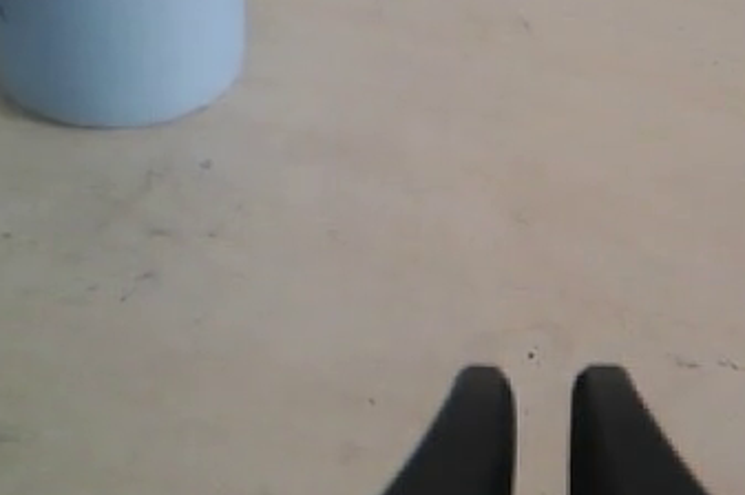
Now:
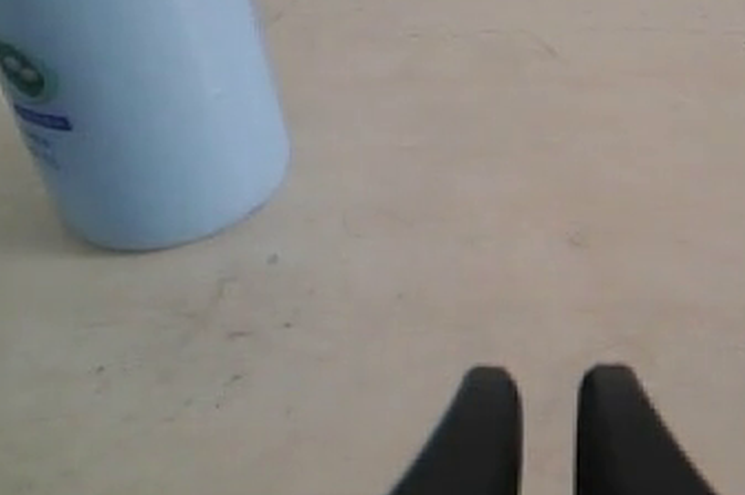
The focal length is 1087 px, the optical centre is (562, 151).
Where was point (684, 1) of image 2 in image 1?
[664, 7]
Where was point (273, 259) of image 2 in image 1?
[207, 164]
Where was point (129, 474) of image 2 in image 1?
[18, 348]
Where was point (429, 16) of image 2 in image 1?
out of view
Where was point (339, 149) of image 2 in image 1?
[296, 70]
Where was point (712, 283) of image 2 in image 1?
[643, 288]
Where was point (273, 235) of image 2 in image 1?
[212, 140]
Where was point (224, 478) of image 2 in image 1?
[117, 374]
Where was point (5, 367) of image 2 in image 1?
out of view
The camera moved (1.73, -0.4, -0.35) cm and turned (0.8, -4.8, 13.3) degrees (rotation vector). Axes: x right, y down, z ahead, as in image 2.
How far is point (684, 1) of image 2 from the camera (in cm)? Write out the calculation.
Same point in image 1: (664, 7)
Lens distortion: small
With the camera's turn undone = (664, 7) rotated by (-0.8, 4.8, -13.3) degrees = (721, -9)
Parallax in x = 721 - 684 = 37 px
Pixels from centre = 721 - 562 = 159 px
Depth = (focal length × move right - pixels from centre × move ahead) / parallax = (1087 × 1.73 - 159 × (-0.35)) / 37 = (1880.51 - (-55.65)) / 37 = 1936.16 / 37 = 52.3 cm
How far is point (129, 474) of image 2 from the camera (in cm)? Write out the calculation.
Same point in image 1: (18, 348)
Lens distortion: small
With the camera's turn undone = (18, 348) rotated by (-0.8, 4.8, -13.3) degrees = (184, 462)
Parallax in x = 184 - 129 = 55 px
Pixels from centre = 184 - 562 = -378 px
Depth = (focal length × move right - pixels from centre × move ahead) / parallax = (1087 × 1.73 - (-378) × (-0.35)) / 55 = (1880.51 - 132.3) / 55 = 1748.21 / 55 = 31.8 cm
